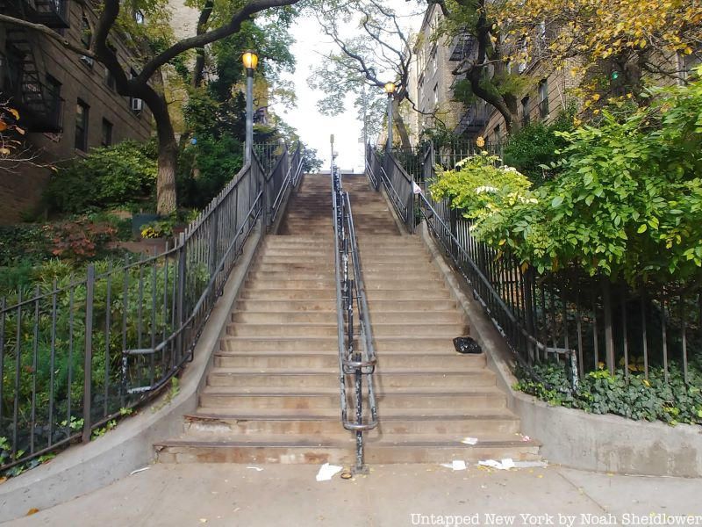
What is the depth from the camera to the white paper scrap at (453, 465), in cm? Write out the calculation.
Edges: (440, 464), (466, 463)
True size parallel to the image plane ≈ 22.7 cm
Apparent size = √((466 - 440)² + (464 - 463)²) = 26 px
Focal length ≈ 460 px
Distance = focal length · true size / apparent size = 460 · 22.7 / 26 = 401.6 cm
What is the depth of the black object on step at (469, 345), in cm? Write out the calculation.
Edges: (453, 346), (480, 346)
True size parallel to the image plane ≈ 33.1 cm
Apparent size = 480 - 453 = 27 px
Distance = focal length · true size / apparent size = 460 · 33.1 / 27 = 563.9 cm
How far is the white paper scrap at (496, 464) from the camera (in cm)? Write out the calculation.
Edges: (478, 464), (514, 462)
True size parallel to the image plane ≈ 31.8 cm
Apparent size = √((514 - 478)² + (464 - 462)²) = 36 px
Distance = focal length · true size / apparent size = 460 · 31.8 / 36 = 406.3 cm
